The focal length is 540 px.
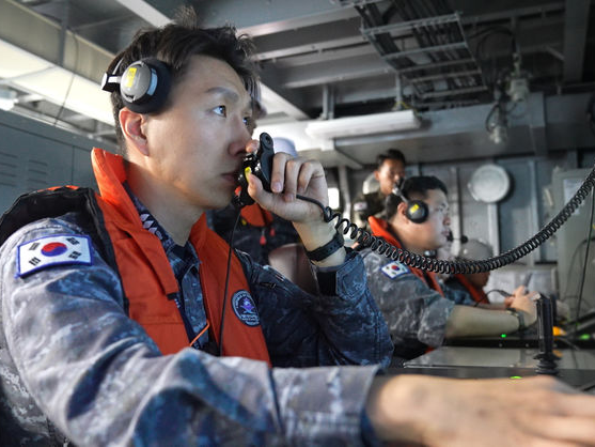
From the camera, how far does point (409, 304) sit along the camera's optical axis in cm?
204

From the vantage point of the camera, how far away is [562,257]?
169 inches

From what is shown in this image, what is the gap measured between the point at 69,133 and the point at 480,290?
7.56ft

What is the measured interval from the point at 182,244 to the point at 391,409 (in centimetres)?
78

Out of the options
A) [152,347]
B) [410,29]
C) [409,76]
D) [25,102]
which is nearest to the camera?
[152,347]

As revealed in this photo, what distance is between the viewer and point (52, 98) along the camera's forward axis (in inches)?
160

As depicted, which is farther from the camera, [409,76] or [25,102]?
[25,102]

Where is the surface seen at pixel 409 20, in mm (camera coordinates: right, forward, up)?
(685, 3260, 1235)

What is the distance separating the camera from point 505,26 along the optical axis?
3971mm

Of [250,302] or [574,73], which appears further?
[574,73]

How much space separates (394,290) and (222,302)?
1.10m

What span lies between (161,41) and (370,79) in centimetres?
411

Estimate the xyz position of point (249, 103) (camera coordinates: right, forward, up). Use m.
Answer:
(-0.10, 1.15, 0.26)

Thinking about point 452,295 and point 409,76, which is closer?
point 452,295

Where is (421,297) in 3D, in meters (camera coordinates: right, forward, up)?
(0.47, 2.03, -0.28)

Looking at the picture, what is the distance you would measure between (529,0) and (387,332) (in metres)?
3.07

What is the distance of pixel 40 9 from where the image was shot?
3528mm

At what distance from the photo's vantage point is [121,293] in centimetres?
82

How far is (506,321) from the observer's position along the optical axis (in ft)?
6.80

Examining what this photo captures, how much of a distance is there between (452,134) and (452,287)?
6.63ft

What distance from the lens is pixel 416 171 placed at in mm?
6137

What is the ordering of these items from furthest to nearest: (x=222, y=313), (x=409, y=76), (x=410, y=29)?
(x=409, y=76), (x=410, y=29), (x=222, y=313)

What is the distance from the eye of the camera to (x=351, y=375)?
0.49 meters
